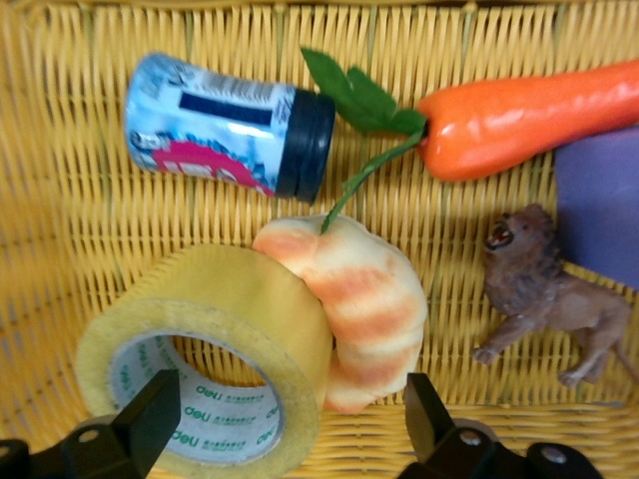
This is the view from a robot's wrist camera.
> What distance separates the small bottle at (231, 124) from the camera? Reply in plain English.
Estimated at 14.7 cm.
> So how far is the croissant toy at (354, 305) from the carrot toy at (529, 116)? Reply in plain English.
About 11.1 cm, straight-line.
> Can you tell me whether the croissant toy at (354, 305) or the point at (464, 369) is closer to the camera? Reply in plain English.
That's the croissant toy at (354, 305).
> If I'm looking through this camera, how far away is the point at (300, 149)? Reply in plain English.
About 15.1 cm.
